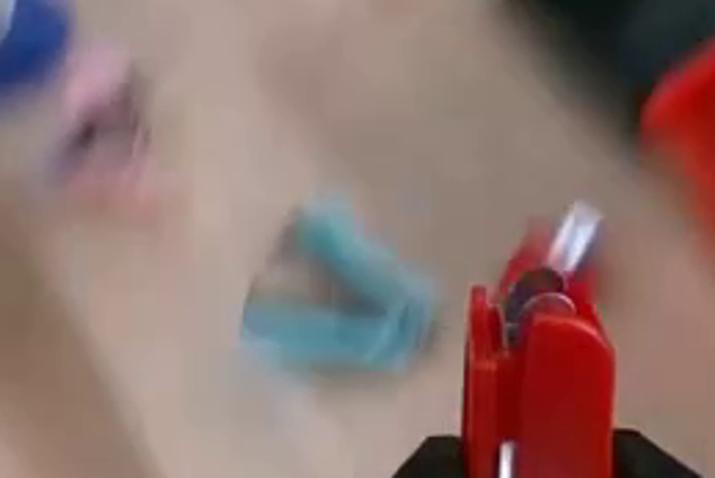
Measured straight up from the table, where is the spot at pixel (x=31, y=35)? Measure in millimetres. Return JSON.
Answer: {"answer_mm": 16}
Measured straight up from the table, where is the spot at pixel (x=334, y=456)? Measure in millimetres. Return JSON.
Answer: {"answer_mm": 0}
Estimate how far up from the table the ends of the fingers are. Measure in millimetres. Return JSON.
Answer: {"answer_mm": 152}
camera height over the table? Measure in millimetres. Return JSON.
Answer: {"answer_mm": 260}
